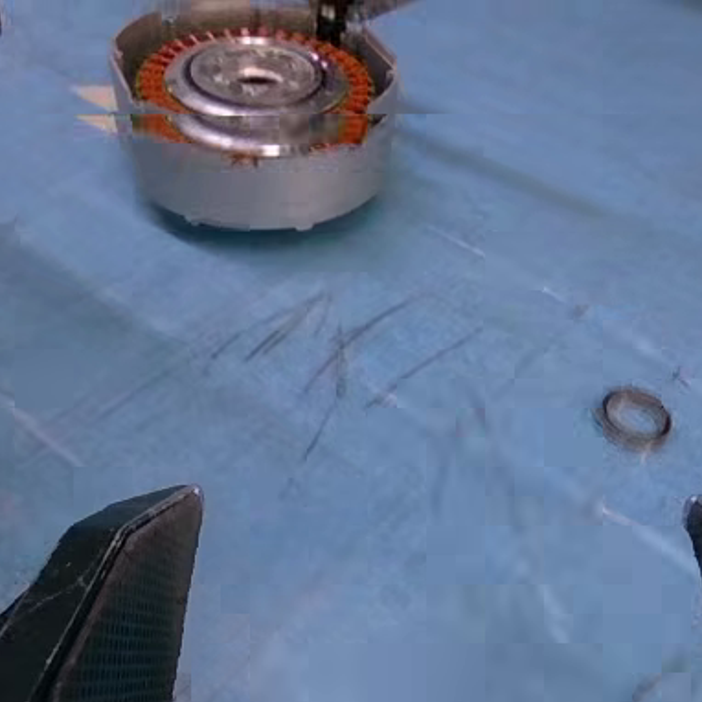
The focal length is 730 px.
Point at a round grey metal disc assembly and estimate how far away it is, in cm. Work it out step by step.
Position in the image: (260, 160)
Opposite edges: (118, 107), (393, 127)
Apparent size = sqrt((393 - 118)^2 + (127 - 107)^2) = 276 px
Actual size: about 8.4 cm
Depth = focal length * actual size / apparent size = 730 * 8.4 / 276 = 22.2 cm
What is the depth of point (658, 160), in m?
0.270
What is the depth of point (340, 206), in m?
0.230
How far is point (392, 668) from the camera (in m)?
0.142
